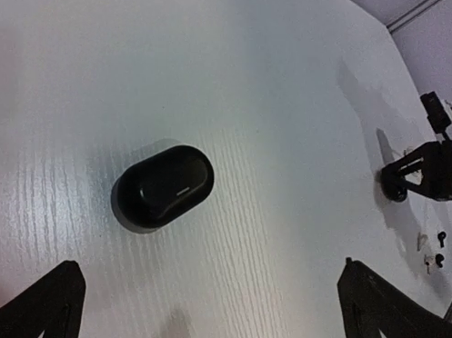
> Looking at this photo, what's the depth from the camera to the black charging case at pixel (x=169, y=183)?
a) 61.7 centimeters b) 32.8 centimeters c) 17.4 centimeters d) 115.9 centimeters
c
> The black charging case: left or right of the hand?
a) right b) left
b
